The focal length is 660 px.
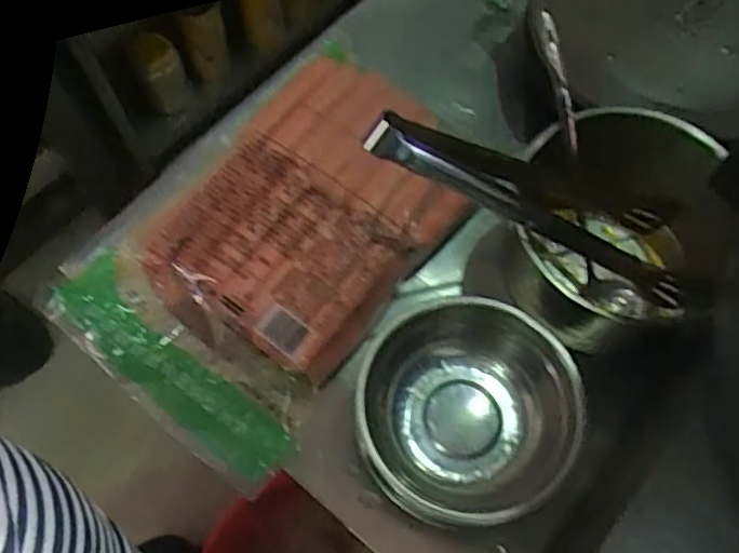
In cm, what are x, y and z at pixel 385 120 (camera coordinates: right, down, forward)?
(1.0, -9.9, 41.6)

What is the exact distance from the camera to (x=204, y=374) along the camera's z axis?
53.1 cm

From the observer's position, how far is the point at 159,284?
561mm

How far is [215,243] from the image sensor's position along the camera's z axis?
0.550 metres

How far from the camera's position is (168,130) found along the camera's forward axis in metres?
1.340

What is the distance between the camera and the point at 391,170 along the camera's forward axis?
567 millimetres

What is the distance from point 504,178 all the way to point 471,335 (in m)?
0.123

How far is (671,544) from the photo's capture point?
0.380 meters

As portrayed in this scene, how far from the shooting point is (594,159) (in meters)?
0.588

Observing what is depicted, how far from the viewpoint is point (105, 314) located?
538mm

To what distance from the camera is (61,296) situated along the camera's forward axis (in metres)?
0.538

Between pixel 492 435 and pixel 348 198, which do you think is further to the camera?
pixel 348 198

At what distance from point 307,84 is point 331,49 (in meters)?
0.042

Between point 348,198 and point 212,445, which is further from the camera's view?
point 348,198

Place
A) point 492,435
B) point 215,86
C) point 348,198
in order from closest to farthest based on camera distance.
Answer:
point 492,435
point 348,198
point 215,86

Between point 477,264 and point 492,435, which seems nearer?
point 492,435

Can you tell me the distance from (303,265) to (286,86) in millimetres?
219

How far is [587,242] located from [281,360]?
25.2cm

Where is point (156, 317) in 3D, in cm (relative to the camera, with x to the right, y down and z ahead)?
(-18.1, 3.4, 55.5)

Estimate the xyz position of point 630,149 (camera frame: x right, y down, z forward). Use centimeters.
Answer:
(22.7, -11.1, 57.1)

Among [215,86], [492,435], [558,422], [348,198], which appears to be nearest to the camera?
[558,422]

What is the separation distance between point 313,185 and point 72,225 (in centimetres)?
88.7

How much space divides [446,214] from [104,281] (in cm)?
29.8
